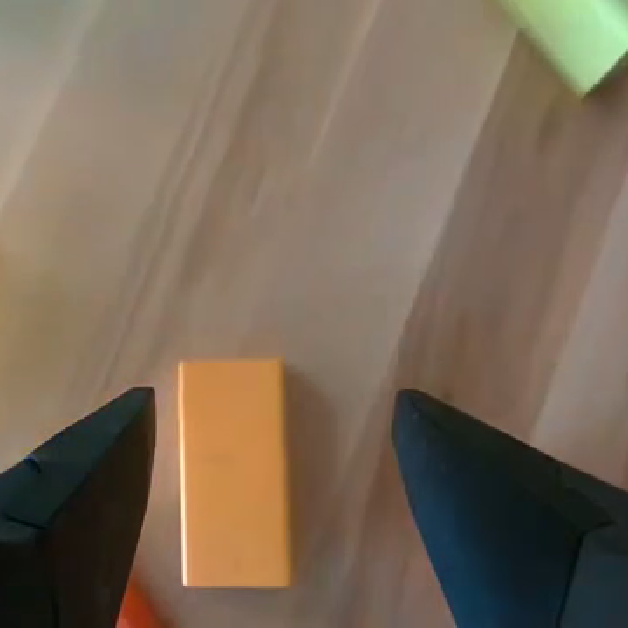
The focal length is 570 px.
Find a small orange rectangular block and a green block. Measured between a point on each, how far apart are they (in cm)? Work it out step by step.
Small orange rectangular block: pixel (232, 391), depth ≈ 14.5 cm
Green block: pixel (588, 34), depth ≈ 15.4 cm
Offset in the image plane ≈ 13.8 cm
Depth offset = 15.4 − 14.5 = 0.9 cm
Total distance = √(offset in the image plane² + depth offset²) = √(13.8² + 0.9²) = 13.8 cm
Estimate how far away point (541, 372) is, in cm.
16.1
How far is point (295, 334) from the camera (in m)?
0.170
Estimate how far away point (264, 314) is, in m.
0.172
